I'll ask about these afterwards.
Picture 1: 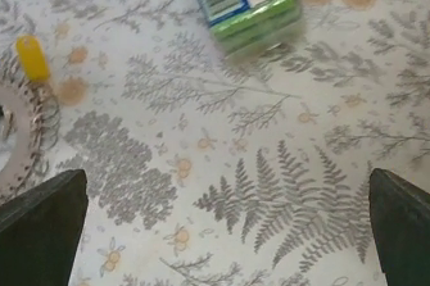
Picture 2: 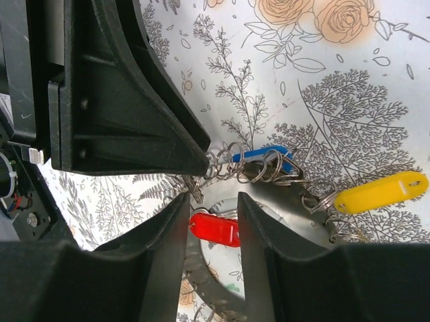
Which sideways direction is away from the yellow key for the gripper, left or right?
Left.
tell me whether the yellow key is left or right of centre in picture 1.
Left.
